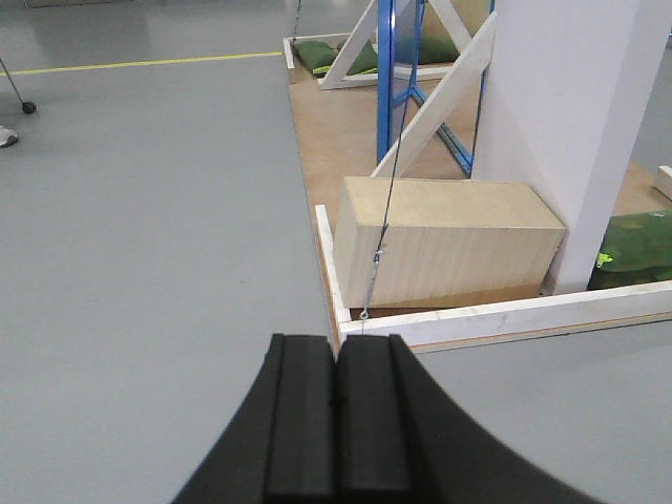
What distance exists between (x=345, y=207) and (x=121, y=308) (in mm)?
693

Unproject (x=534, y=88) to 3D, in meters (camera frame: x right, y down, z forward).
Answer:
(0.493, -0.364, 1.293)

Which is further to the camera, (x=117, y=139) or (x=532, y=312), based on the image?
(x=117, y=139)

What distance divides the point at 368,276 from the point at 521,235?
0.36 meters

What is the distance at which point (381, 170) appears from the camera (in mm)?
1697

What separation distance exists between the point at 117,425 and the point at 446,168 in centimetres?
136.1

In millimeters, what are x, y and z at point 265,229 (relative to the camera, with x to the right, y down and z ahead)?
(-227, -22, 1704)

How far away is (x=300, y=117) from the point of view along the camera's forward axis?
93.30 inches

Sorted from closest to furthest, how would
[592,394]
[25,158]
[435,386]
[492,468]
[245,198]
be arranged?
[492,468], [435,386], [592,394], [245,198], [25,158]

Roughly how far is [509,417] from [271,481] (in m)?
1.14

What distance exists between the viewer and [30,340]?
135.2cm

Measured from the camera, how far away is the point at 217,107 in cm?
254.4

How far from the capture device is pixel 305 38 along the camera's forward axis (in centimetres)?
311.4

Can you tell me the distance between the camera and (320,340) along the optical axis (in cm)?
15.4

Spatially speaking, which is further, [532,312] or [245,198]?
[245,198]

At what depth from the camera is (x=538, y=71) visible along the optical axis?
127.3 centimetres

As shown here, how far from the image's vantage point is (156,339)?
1.33 metres

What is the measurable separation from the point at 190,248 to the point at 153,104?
4.162ft

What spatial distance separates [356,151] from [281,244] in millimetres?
624

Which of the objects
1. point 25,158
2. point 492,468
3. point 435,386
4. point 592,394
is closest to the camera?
point 492,468

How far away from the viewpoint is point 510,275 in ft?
4.13

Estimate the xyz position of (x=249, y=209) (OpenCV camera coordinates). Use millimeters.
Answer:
(-295, -93, 1806)

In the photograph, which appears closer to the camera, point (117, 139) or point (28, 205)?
point (28, 205)
